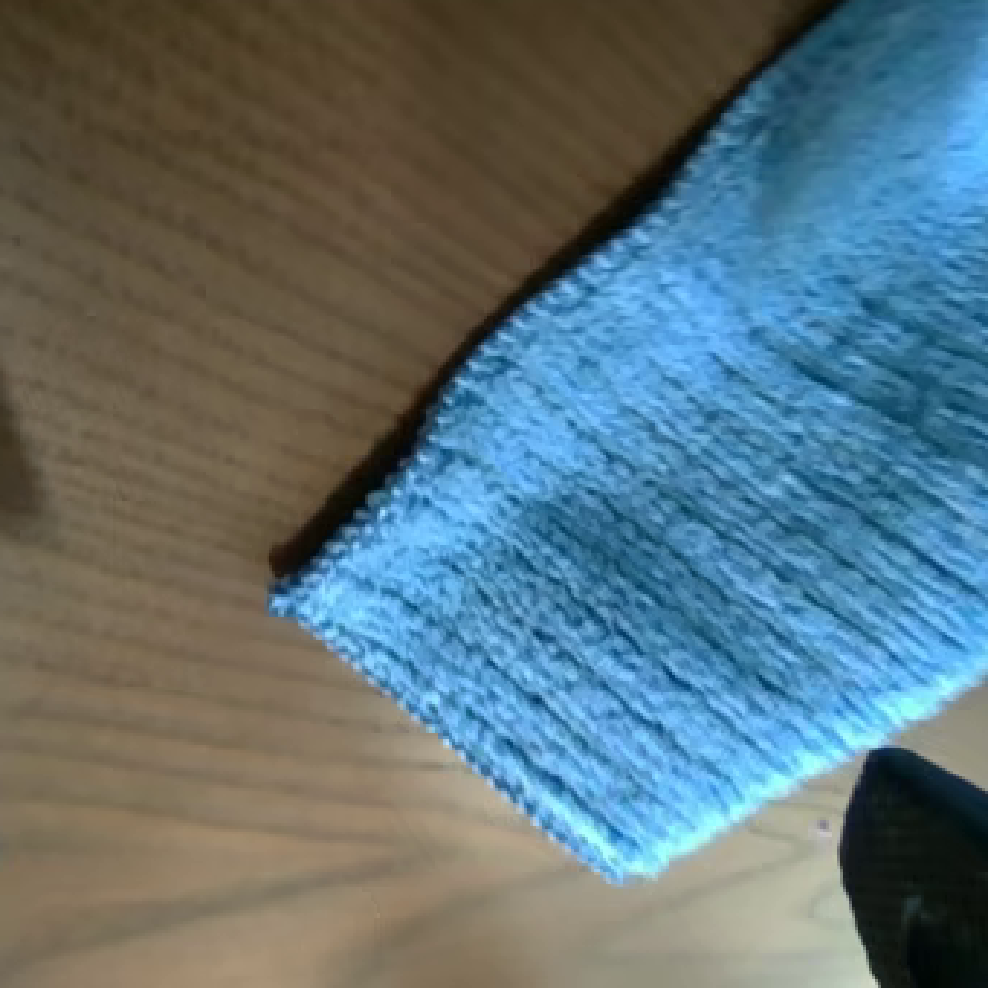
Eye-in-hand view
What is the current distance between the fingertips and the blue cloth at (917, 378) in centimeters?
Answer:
10.3
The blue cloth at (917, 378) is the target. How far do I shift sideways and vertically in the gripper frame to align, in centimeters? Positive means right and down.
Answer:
[7.9, -2.2]
